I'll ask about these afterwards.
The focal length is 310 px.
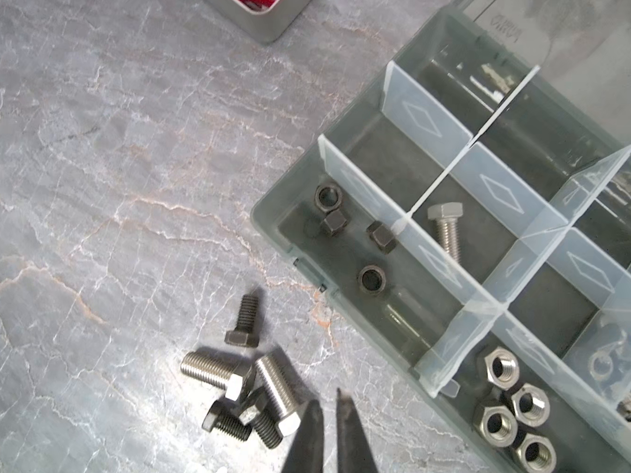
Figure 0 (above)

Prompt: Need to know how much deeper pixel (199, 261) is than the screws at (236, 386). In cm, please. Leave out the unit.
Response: 3.9

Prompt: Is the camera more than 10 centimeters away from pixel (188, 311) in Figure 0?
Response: Yes.

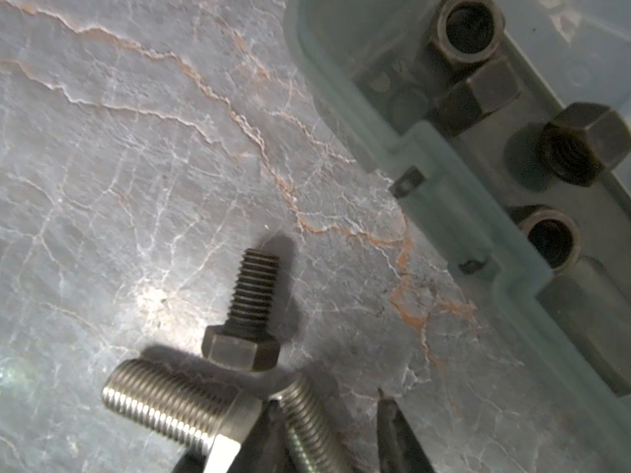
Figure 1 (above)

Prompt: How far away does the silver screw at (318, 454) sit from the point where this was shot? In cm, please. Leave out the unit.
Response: 9.9

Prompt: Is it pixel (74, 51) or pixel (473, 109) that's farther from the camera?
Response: pixel (74, 51)

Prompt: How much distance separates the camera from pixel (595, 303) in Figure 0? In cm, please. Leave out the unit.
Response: 21.6

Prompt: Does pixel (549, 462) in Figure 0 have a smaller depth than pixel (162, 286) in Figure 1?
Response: No.

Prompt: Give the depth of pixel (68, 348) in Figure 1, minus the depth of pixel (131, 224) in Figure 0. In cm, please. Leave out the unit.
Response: -14.4

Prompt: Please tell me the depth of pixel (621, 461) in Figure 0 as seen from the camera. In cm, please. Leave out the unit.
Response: 20.4

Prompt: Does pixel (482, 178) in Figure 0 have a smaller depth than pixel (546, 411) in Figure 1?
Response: No.

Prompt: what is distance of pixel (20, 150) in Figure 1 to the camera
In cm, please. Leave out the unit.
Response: 11.3

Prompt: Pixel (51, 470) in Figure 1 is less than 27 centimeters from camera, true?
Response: Yes.

